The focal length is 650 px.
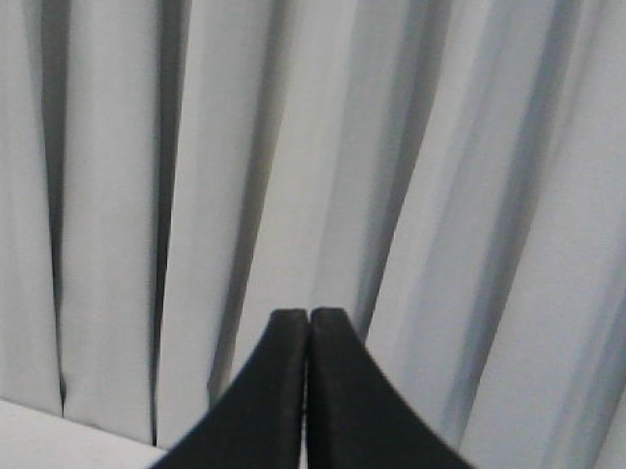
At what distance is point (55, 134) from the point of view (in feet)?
2.140

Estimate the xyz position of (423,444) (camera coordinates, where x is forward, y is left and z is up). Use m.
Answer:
(0.074, -0.012, -0.023)

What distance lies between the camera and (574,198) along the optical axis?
1.774 ft

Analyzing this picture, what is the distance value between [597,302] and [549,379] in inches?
3.45

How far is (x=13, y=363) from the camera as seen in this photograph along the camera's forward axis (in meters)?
0.773

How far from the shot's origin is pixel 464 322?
63.6 cm

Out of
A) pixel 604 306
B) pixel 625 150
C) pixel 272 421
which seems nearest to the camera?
pixel 272 421

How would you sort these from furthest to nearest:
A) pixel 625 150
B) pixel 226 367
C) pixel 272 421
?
pixel 226 367
pixel 625 150
pixel 272 421

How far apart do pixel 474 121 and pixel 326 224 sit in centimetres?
15.8

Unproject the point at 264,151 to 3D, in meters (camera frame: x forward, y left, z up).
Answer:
(0.618, 0.046, 0.079)

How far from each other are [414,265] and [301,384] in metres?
0.512

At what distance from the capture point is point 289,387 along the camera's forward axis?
0.284 feet

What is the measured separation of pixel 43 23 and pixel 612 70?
1.618 feet

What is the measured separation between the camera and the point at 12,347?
2.491 feet

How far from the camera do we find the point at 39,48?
59.9 centimetres

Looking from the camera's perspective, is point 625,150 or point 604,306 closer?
point 625,150

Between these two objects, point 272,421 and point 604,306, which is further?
point 604,306

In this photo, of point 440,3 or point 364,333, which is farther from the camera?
point 364,333

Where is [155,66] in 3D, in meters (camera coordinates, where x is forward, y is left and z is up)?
(0.594, 0.145, 0.154)

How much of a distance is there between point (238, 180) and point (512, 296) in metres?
0.273

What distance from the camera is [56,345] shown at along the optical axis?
2.481ft

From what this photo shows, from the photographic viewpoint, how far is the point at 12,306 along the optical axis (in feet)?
2.377

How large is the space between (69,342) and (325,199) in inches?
14.57
